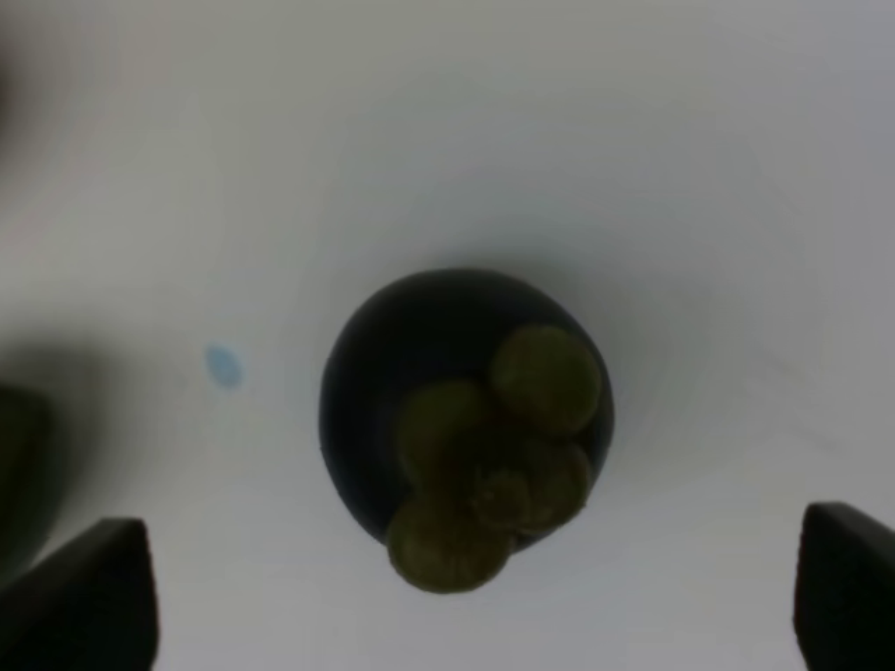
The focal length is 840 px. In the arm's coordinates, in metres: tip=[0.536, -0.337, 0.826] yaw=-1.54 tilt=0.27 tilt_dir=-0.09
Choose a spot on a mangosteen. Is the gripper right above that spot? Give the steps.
Mangosteen: at (462, 421)
Spot straight below the gripper: (465, 484)
Gap right in the image: about 0.000 m
Gap up in the image: about 0.010 m
Image right, in the arm's axes = (cos(yaw), sin(yaw)) = (cos(-1.54), sin(-1.54)) = (0.031, -1.000)
Image up, in the arm's axes = (-sin(yaw), cos(yaw)) = (1.000, 0.031)
Move = gap right * image right + gap up * image up = 0.000 * (0.031, -1.000) + 0.010 * (1.000, 0.031) = (0.010, 0.000) m
Target = tip + move = (0.536, -0.337) + (0.010, 0.000) = (0.546, -0.337) m
Distance to move = sqrt(0.010^2 + 0.000^2) = 0.010 m
Lined up (within 0.02 m)? 0.010 < 0.02, so yes
